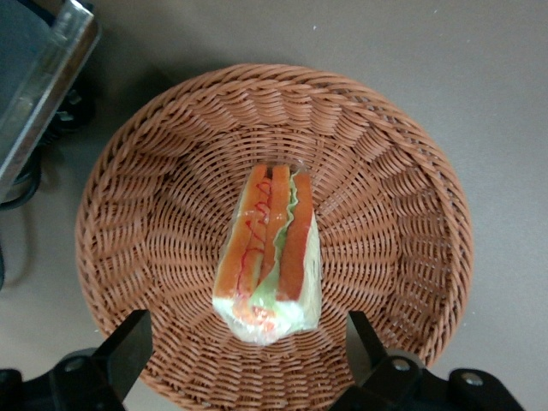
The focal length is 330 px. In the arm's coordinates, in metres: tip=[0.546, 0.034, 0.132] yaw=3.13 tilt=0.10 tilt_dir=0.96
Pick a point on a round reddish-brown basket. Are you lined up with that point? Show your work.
Round reddish-brown basket: at (168, 177)
Where the gripper would land: (252, 314)
Gap right in the picture ≈ -0.083 m
Gap up in the picture ≈ 0.051 m
Picture right, in the arm's axes = (cos(yaw), sin(yaw)) = (cos(3.13), sin(3.13)) = (-1.000, 0.012)
Picture up, in the arm's axes = (-sin(yaw), cos(yaw)) = (-0.012, -1.000)
Move = gap right * picture right + gap up * picture up = -0.083 * (-1.000, 0.012) + 0.051 * (-0.012, -1.000) = (0.082, -0.052) m
New position = tip + move = (0.546, 0.034) + (0.082, -0.052) = (0.628, -0.018) m
Distance to move = sqrt(0.082^2 + (-0.052)^2) = 0.097 m
Lined up (within 0.02 m)? 0.097 >= 0.02, so no
